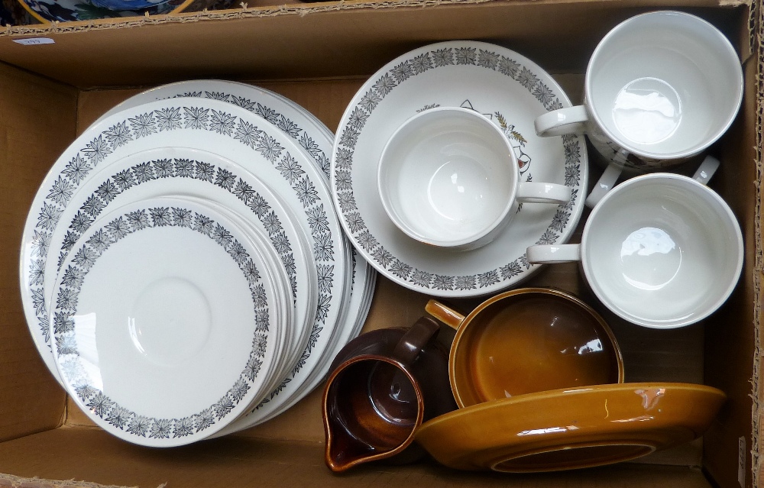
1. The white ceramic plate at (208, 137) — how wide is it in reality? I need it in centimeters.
Around 22.1 centimeters across.
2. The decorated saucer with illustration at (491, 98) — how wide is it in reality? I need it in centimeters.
Around 18.4 centimeters across.
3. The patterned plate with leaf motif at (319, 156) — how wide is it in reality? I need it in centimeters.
Around 23.0 centimeters across.
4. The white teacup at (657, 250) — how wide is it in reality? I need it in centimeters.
Around 10.6 centimeters across.
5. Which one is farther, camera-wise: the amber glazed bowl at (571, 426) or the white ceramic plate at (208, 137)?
The white ceramic plate, by depth.
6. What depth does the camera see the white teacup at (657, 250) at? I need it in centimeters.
About 60.7 centimeters from the camera.
